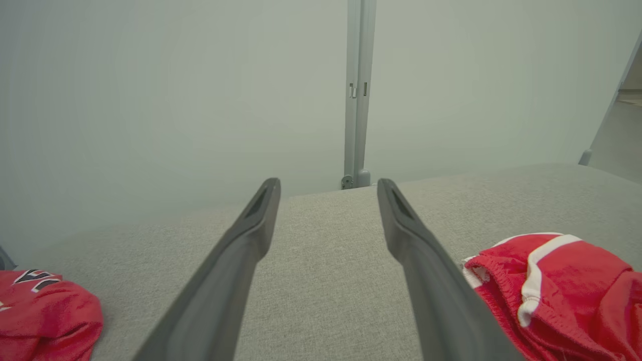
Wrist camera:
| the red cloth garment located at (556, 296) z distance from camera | 18.7 centimetres |
